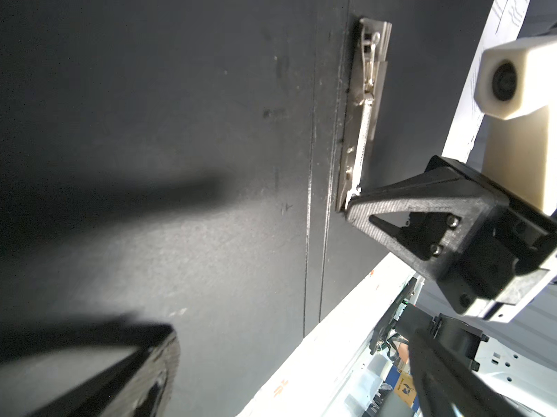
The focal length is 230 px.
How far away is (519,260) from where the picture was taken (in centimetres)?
12.4

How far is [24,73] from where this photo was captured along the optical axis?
0.048 m

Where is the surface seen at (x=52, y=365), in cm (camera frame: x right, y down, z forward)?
(-6.5, 4.2, 7.1)

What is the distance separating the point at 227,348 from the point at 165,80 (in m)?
0.119

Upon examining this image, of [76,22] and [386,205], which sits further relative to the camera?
[386,205]

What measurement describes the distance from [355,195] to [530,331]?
82.8 centimetres

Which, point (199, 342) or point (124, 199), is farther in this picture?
point (199, 342)

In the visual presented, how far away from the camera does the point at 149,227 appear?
7.7cm

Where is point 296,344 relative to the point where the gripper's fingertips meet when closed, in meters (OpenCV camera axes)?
(0.010, 0.052, 0.095)

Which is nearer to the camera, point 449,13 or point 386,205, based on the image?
point 386,205

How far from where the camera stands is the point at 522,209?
12.9 cm

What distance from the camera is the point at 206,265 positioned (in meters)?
0.098

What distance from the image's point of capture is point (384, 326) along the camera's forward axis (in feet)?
1.379

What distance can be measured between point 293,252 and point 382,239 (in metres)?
0.066

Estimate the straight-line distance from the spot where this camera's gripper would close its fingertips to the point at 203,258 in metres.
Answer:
0.048

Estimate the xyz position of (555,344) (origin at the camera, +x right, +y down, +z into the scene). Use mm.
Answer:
(719, 330, 561)

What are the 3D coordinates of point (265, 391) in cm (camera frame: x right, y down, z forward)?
(-0.9, 13.1, 18.0)

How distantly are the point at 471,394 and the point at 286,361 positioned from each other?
5.99 inches

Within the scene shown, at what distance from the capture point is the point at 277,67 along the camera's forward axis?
8.6 cm

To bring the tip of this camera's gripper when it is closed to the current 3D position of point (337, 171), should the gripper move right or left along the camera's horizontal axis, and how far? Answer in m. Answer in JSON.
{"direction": "right", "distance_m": 0.032}

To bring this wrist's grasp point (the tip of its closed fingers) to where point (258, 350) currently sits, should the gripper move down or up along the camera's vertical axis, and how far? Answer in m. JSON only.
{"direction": "down", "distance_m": 0.033}

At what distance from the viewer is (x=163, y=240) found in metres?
0.081

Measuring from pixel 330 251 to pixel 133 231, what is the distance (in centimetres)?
13.1

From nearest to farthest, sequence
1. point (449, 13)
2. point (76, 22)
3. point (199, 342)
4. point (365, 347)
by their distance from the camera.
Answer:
point (76, 22) < point (199, 342) < point (449, 13) < point (365, 347)

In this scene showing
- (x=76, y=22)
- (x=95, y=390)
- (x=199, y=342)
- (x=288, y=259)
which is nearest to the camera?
(x=76, y=22)

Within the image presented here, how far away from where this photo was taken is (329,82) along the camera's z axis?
108mm

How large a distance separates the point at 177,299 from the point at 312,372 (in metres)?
0.212
